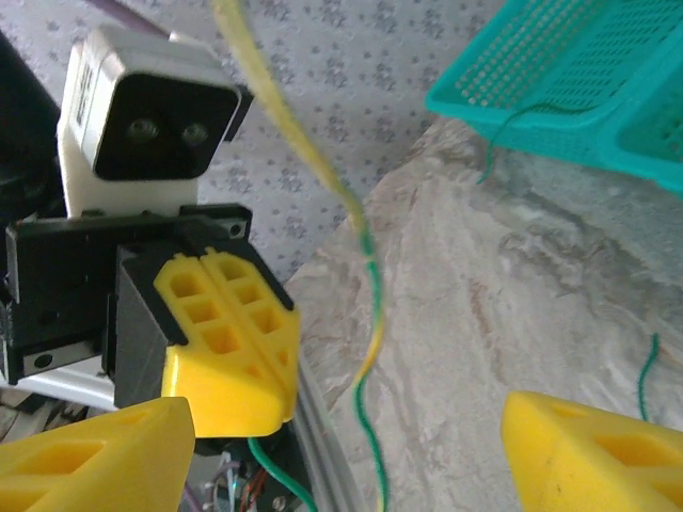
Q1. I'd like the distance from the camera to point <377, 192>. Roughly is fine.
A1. 68 cm

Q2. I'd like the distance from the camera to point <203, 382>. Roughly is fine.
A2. 12 cm

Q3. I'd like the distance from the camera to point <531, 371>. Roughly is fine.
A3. 34 cm

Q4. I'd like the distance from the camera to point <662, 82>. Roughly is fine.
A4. 28 cm

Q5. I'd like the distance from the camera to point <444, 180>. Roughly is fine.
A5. 57 cm

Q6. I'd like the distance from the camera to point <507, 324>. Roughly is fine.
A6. 38 cm

